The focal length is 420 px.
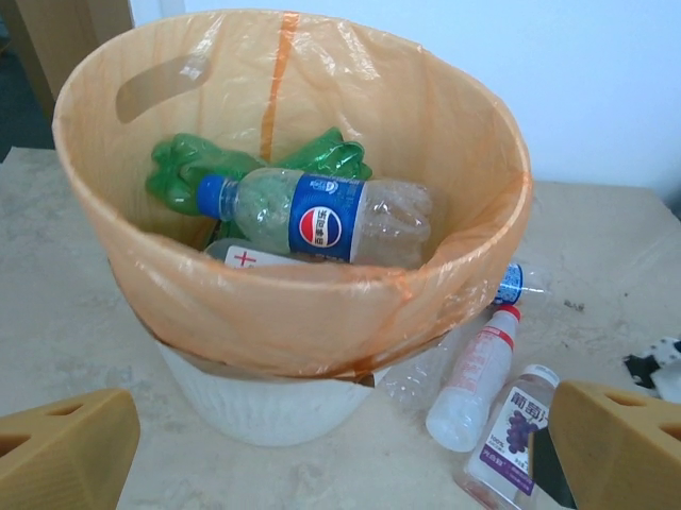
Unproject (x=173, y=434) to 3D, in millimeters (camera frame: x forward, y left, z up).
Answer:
(389, 153, -172)

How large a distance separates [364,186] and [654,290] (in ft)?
1.954

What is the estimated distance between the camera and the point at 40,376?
1.317ft

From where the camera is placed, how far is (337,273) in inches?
6.48

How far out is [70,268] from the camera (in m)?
0.482

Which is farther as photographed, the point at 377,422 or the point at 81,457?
the point at 377,422

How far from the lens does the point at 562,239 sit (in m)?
0.663

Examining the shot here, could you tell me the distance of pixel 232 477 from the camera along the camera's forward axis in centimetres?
37.5

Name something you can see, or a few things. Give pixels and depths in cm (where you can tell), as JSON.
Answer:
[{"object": "red-capped white bottle", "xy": [479, 372], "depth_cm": 42.1}, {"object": "blue-labelled bottle", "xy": [511, 283]}, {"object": "blue label", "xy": [320, 218], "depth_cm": 25.9}]

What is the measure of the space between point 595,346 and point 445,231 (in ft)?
1.197

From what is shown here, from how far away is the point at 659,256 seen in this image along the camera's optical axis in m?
0.675

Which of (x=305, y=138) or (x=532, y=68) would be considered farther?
(x=532, y=68)

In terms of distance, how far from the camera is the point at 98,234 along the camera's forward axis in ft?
0.595

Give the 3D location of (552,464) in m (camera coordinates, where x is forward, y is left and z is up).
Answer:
(0.310, -0.164, -0.161)

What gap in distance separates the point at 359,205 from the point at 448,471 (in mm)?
306

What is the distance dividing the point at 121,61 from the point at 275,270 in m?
0.194

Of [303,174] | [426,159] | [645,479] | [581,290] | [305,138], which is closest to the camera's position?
[645,479]

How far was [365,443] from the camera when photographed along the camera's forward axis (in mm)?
413
